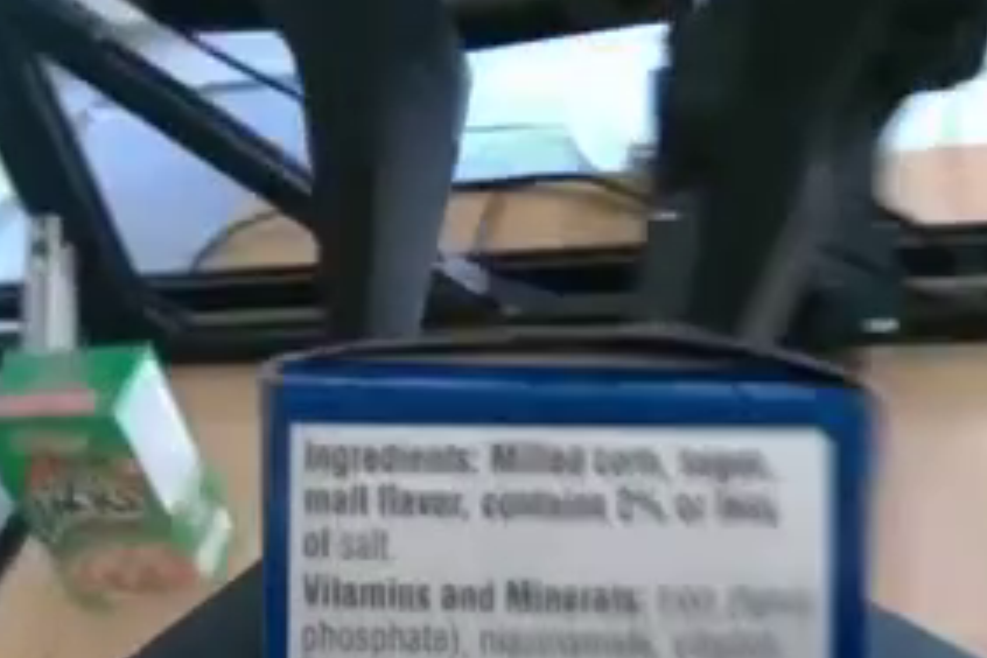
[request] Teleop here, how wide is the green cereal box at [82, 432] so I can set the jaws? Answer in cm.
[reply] ~8.2 centimeters
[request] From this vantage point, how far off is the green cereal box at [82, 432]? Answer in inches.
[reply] ~17.9 inches
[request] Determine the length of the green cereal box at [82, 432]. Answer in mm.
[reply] ~118 millimeters
